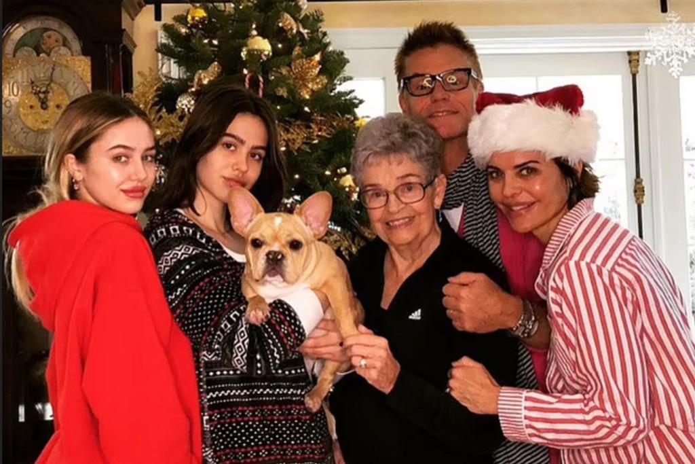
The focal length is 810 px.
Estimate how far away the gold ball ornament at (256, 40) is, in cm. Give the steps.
Edges: (253, 24), (265, 60)
True size ~ 15.0 cm
Apparent size = sqrt((265 - 253)**2 + (60 - 24)**2) = 38 px
Distance = focal length * true size / apparent size = 810 * 15.0 / 38 = 319.7 cm
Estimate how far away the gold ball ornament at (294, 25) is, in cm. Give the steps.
Edges: (280, 13), (307, 38)
True size ~ 14.9 cm
Apparent size = sqrt((307 - 280)**2 + (38 - 13)**2) = 37 px
Distance = focal length * true size / apparent size = 810 * 14.9 / 37 = 326.2 cm
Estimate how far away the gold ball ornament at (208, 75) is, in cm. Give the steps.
Edges: (192, 83), (221, 66)
True size ~ 12.9 cm
Apparent size = sqrt((221 - 192)**2 + (83 - 66)**2) = 34 px
Distance = focal length * true size / apparent size = 810 * 12.9 / 34 = 307.3 cm
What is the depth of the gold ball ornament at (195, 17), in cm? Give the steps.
Edges: (186, 16), (207, 16)
True size ~ 9.0 cm
Apparent size = 207 - 186 = 21 px
Distance = focal length * true size / apparent size = 810 * 9.0 / 21 = 347.1 cm
